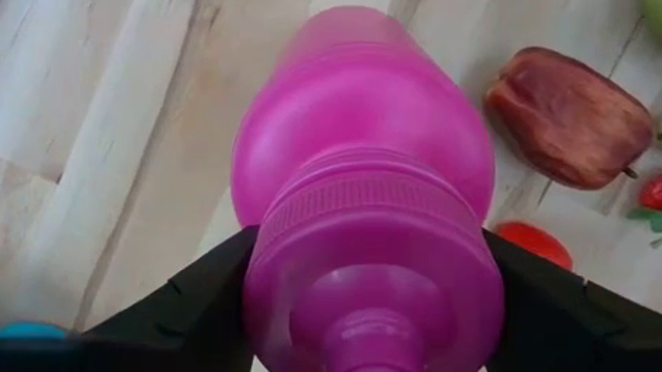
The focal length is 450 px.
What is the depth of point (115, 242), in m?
0.266
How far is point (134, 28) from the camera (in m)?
0.247
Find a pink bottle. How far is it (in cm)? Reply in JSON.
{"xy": [365, 155], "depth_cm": 9.1}
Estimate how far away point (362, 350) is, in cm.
7.1
